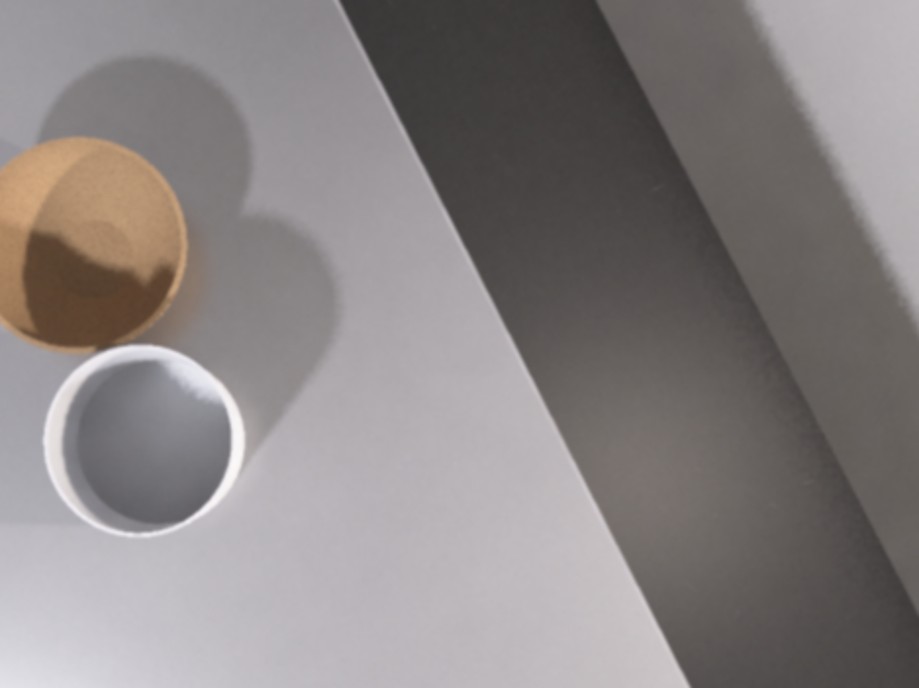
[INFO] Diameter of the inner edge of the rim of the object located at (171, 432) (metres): 0.08
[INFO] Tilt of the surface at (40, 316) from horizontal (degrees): 57
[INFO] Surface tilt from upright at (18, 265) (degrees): 38
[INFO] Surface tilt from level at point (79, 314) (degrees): 47
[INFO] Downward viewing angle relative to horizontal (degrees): 83
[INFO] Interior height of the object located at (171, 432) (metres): 0.08
